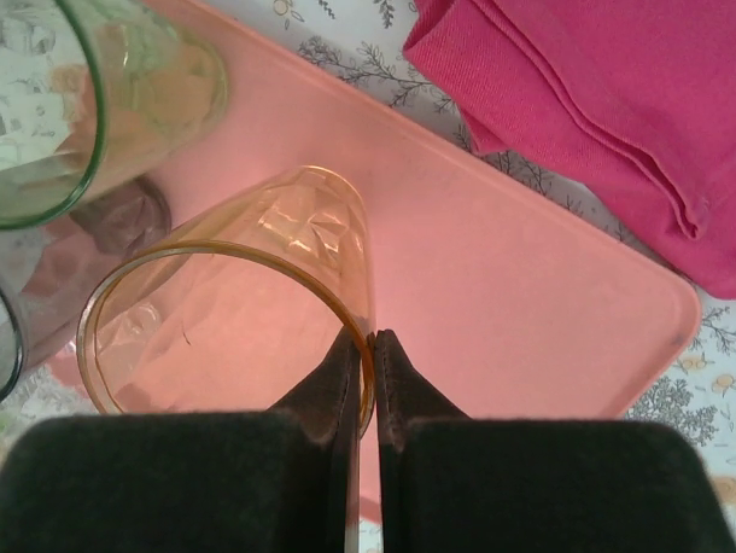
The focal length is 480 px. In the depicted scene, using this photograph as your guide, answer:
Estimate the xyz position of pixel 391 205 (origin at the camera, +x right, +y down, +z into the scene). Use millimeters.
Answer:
(14, -41, 277)

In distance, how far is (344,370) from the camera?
104mm

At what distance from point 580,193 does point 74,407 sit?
0.381 meters

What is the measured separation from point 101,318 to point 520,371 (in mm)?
257

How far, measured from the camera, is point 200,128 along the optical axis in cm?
23.6

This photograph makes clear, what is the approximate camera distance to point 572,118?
0.732ft

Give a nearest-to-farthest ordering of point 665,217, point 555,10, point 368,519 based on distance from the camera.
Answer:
point 555,10
point 665,217
point 368,519

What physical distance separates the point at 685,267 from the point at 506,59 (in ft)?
0.531

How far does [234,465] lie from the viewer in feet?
0.108

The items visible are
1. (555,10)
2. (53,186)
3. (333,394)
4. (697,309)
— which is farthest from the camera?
(697,309)

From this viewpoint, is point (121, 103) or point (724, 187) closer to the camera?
point (121, 103)

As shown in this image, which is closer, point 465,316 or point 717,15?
point 717,15

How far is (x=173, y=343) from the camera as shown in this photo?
161 mm

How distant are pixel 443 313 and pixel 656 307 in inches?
5.22

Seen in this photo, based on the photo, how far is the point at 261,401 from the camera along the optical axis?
0.536 feet

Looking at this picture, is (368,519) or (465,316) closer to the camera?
(465,316)

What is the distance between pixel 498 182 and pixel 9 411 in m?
0.389

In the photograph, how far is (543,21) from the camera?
20.0 cm

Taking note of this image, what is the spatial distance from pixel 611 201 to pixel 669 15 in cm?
9.0

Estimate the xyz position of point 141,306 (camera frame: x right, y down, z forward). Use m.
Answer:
(-0.072, 0.009, 0.152)

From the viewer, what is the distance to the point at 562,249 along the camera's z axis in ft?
0.919

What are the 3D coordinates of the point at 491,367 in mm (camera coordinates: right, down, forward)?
(83, 61, 315)

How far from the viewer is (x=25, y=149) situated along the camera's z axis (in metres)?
0.168
